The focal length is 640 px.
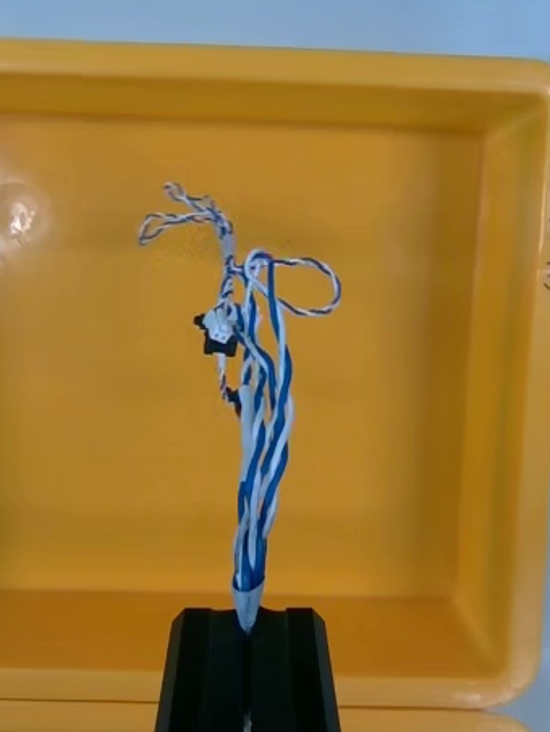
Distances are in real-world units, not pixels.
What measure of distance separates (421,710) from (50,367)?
0.843ft

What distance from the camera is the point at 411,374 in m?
0.361

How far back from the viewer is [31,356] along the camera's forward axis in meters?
0.348

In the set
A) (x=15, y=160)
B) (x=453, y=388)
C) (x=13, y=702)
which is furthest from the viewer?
(x=453, y=388)

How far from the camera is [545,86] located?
272 mm

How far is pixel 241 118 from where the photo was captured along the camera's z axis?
330 mm

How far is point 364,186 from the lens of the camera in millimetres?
344

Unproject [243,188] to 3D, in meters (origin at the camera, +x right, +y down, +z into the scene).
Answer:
(-0.017, -0.096, 0.340)

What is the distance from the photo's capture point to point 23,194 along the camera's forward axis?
0.334 metres

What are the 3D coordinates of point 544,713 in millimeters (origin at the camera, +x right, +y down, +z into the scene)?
(161, 207, 401)

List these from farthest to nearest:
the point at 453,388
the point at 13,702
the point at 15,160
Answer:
the point at 453,388, the point at 15,160, the point at 13,702

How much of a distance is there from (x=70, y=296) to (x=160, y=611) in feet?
0.596

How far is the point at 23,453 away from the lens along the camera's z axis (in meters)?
0.356

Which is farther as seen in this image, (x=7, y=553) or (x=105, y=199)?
(x=7, y=553)

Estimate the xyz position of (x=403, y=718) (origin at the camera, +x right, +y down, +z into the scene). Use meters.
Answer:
(0.062, 0.170, 0.322)

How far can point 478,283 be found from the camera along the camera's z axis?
13.92 inches

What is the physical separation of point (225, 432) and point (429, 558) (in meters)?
0.139

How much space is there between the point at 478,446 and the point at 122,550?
0.676 ft

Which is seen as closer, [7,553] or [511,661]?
[511,661]

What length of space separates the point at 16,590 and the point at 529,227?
336 mm

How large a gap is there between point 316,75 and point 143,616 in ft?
0.955

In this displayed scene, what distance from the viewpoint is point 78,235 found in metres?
0.339

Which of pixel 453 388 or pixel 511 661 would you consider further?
pixel 453 388
